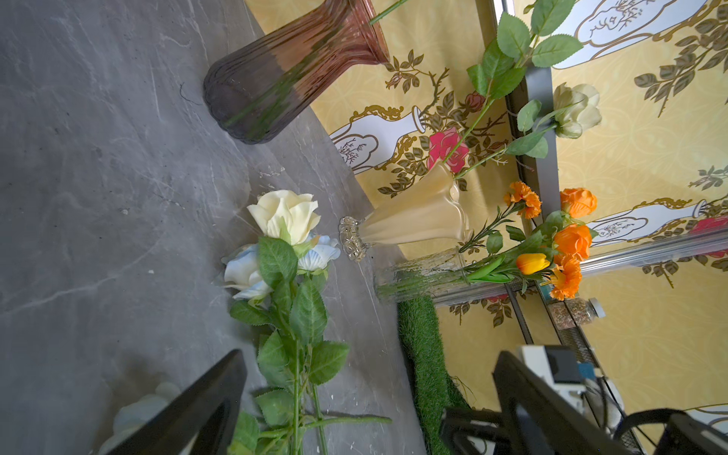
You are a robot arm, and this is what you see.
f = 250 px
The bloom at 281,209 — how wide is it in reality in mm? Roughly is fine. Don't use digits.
sixty-one millimetres
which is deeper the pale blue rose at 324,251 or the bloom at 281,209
the pale blue rose
